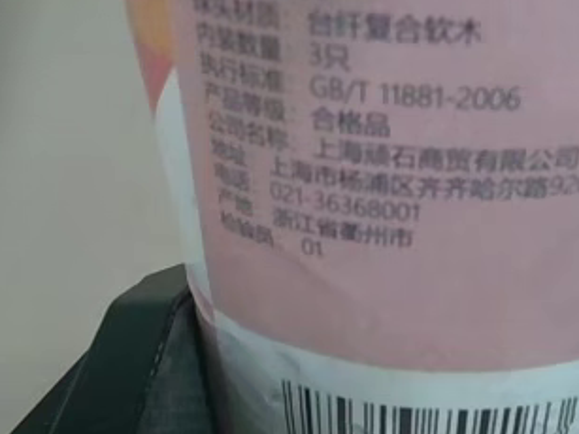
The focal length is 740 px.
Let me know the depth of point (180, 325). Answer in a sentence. In this image, the depth of point (180, 325) is roughly 7.4 cm.
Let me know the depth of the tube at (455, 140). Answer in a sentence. In this image, the depth of the tube at (455, 140) is roughly 5.3 cm.
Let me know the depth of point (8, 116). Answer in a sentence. In this image, the depth of point (8, 116) is roughly 15.3 cm.
